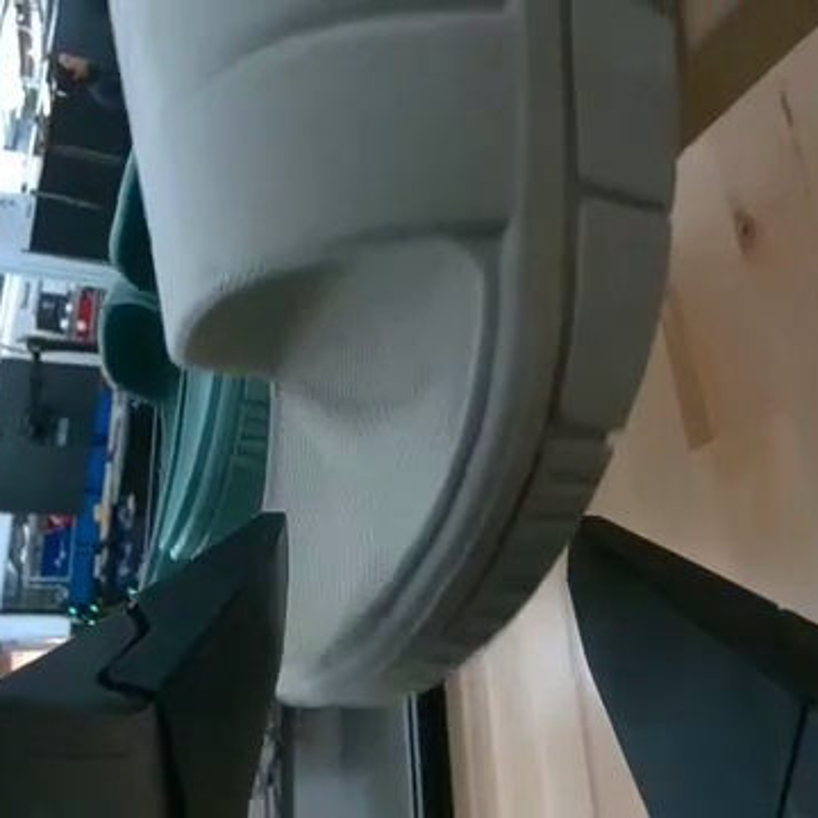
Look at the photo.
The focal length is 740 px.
Determine whether the light grey slide at (410, 151) is within 20mm of the end-effector fingertips.
1) No
2) Yes
1)
